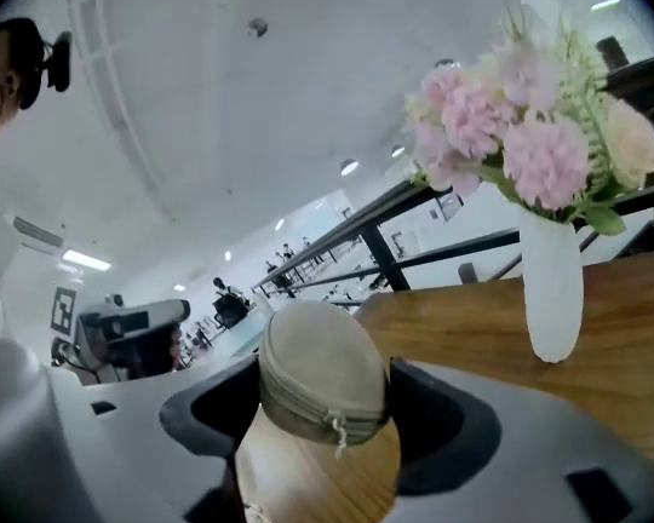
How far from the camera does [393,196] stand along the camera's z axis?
0.494 m

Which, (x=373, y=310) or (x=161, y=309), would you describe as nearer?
(x=161, y=309)

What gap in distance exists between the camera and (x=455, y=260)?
6.043ft

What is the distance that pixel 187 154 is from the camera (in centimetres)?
230.0

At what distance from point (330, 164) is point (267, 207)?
2.264 meters

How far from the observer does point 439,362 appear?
0.257 meters

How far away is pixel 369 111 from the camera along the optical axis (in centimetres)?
379.5

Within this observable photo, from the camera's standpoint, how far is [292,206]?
475.8 centimetres

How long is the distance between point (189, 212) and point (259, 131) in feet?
7.009

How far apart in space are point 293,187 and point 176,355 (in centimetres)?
488.8

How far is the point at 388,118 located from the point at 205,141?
4.617 m

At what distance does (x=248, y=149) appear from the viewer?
10.233 feet

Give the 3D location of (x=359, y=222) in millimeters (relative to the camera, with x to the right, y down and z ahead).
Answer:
(113, -139, 634)

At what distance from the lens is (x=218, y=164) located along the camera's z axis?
294.1 centimetres

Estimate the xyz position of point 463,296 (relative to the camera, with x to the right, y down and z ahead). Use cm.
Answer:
(30.8, 7.6, 35.4)

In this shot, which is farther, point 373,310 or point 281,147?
point 281,147

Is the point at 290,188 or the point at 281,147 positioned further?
the point at 290,188

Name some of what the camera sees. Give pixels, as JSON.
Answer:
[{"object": "beige glasses case", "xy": [321, 372]}, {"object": "worktop", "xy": [619, 342]}]
